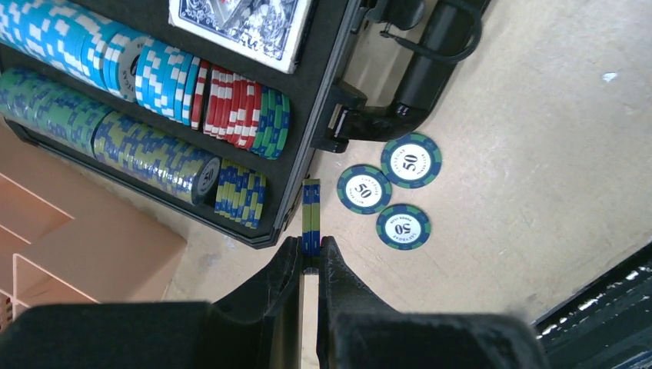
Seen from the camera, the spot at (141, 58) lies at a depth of 0.166 m.
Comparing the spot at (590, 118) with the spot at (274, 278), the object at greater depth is the spot at (590, 118).
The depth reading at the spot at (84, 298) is 0.289 m.
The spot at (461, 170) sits 0.218 m from the camera.
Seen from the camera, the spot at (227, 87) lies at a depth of 0.167 m.
